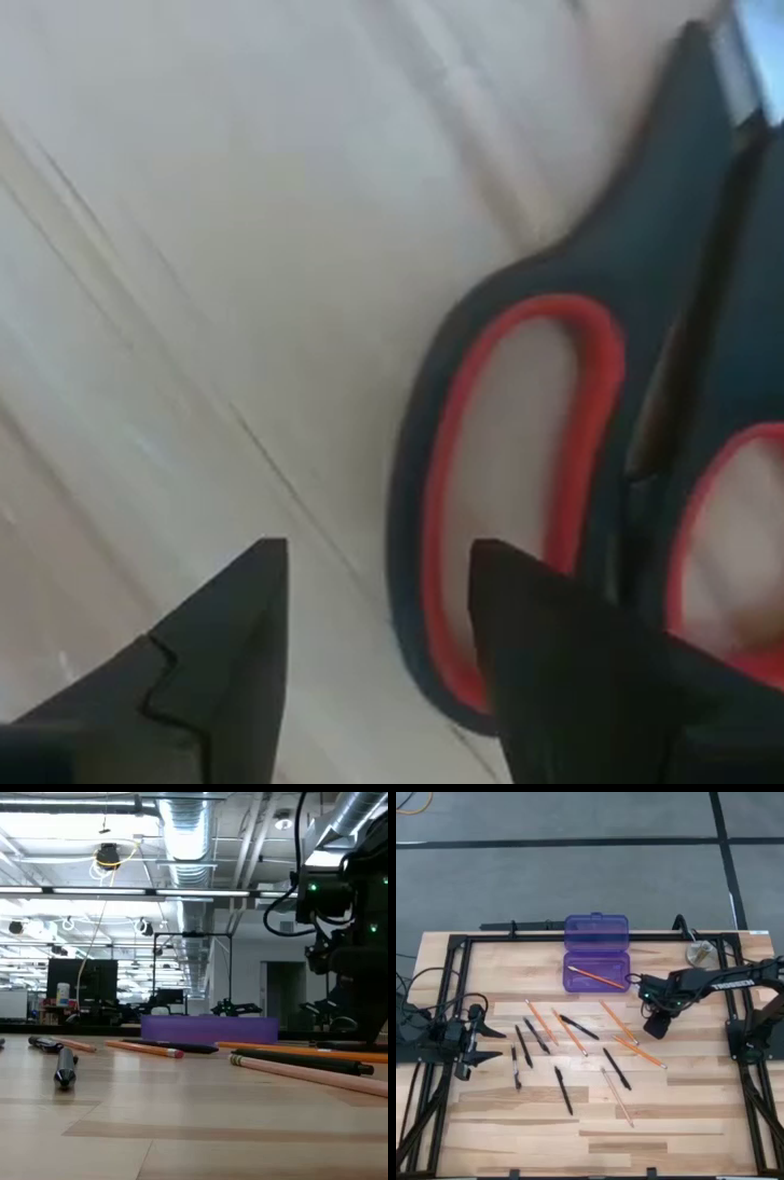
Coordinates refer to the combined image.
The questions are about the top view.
(1) Camera frame question: should the TCP go up or down to point at the red-handled scissors at (686,429)?
Solution: Up.
(2) what sideways move puts the gripper in line with the red-handled scissors at (686,429), in cm?
Solution: Right: 4.4 cm.
(3) How much reach is still needed along the approach axis to get level with the red-handled scissors at (686,429), in cm?
Solution: 0.9 cm.
